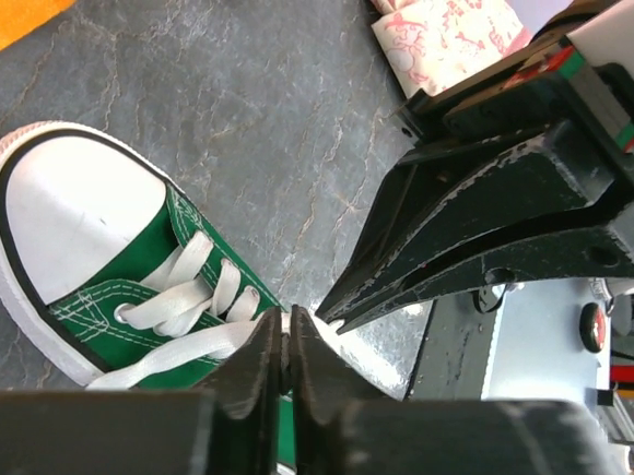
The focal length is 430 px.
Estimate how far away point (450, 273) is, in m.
0.153
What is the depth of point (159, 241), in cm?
18.0
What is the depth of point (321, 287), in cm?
30.9
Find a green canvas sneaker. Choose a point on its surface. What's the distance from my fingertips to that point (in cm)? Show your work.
Where the fingertips would meet: at (285, 317), depth ≈ 14.9 cm
Green canvas sneaker: at (105, 264), depth ≈ 16.7 cm
Forward = object depth - fingertip depth = 16.7 - 14.9 = 1.8 cm
Right of the fingertips ≈ -7.1 cm
Down from the fingertips ≈ -1.8 cm
Distance = √(forward² + right² + down²) = √(1.8² + (-7.1)² + (-1.8)²) = 7.5 cm
